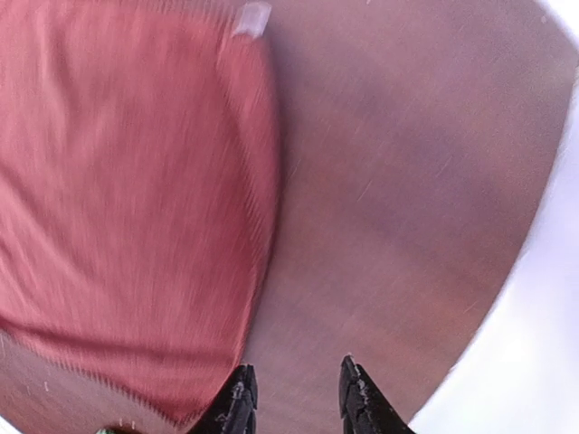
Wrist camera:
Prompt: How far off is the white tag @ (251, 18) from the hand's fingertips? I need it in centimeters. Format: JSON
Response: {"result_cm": 20.8}

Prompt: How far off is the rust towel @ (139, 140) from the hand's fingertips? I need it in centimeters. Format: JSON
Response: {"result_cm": 16.7}

